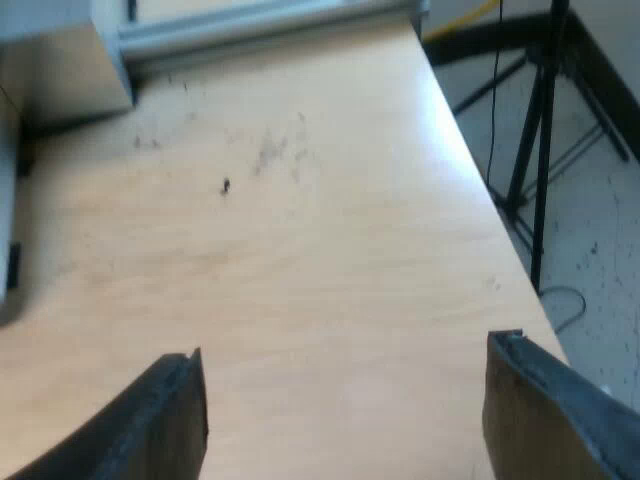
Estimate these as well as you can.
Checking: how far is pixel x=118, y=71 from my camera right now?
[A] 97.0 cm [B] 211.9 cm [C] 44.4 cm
C
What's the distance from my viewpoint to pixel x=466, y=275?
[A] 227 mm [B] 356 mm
B
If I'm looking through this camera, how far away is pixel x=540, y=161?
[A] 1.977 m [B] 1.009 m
B
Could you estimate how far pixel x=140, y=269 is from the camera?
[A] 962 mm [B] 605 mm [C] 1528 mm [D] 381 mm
D
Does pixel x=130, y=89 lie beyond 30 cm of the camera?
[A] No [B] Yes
B
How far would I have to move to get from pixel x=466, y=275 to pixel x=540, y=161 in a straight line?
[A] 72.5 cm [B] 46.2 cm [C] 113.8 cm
A
